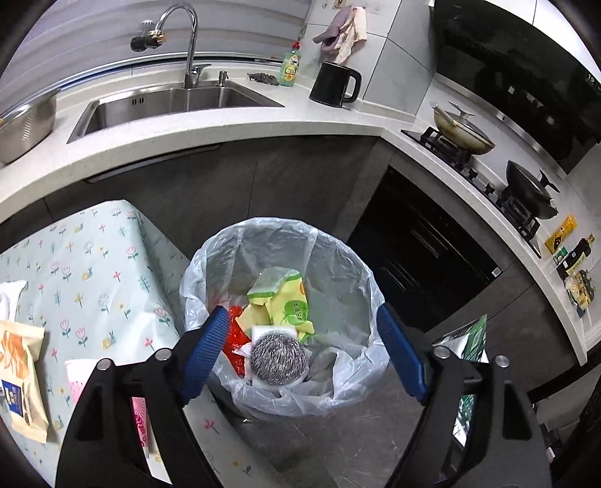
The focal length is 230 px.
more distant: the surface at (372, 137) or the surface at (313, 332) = the surface at (372, 137)
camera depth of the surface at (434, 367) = 0.065 m
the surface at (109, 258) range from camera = 0.216 m
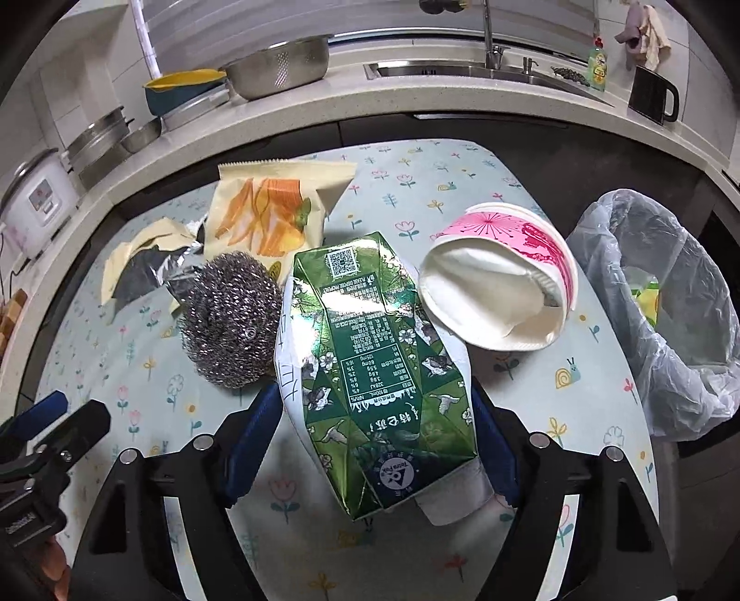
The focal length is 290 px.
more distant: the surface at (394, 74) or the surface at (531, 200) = the surface at (394, 74)
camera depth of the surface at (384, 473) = 0.085 m
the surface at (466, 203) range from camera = 0.227 m
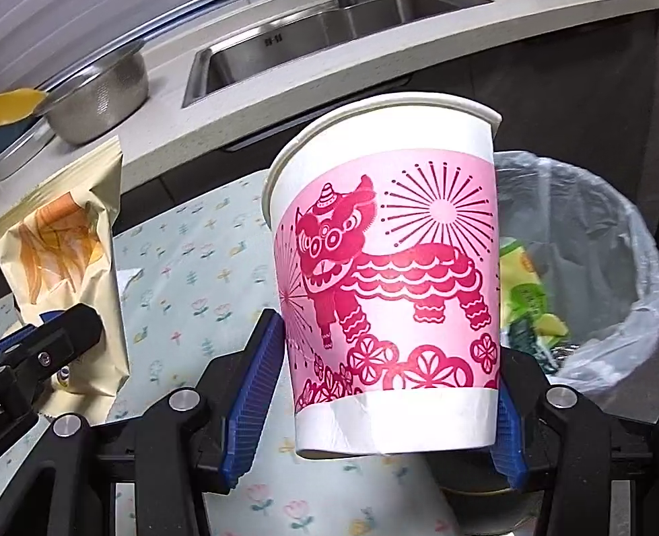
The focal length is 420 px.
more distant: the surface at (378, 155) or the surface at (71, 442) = the surface at (378, 155)
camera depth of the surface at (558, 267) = 0.421 m
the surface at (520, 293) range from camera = 0.433 m
